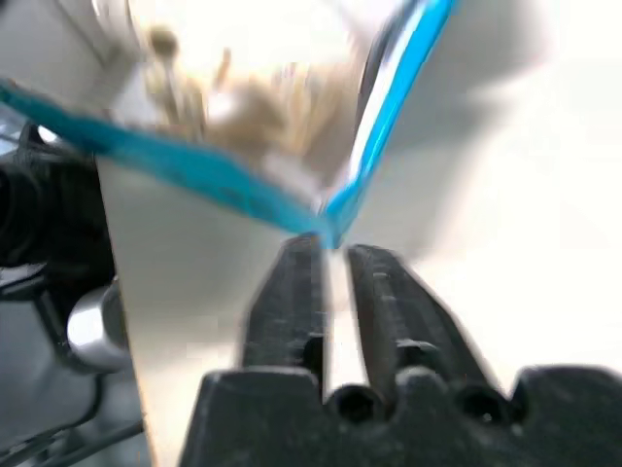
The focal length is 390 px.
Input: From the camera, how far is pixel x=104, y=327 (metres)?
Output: 0.337 metres
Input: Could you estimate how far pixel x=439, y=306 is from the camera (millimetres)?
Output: 75 millimetres
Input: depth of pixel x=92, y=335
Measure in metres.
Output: 0.341 metres
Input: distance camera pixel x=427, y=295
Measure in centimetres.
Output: 7.8 centimetres
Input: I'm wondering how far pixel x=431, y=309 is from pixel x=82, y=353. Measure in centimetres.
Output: 37.3 centimetres
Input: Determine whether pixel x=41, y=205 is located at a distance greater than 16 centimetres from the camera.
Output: yep
